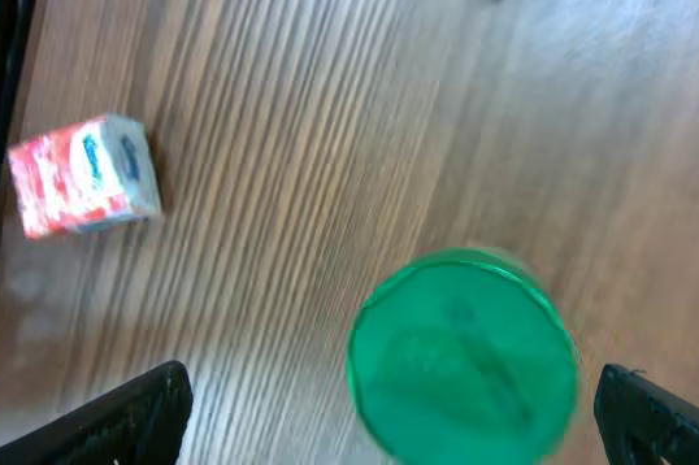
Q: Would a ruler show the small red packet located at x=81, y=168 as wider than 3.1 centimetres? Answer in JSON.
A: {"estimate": true}
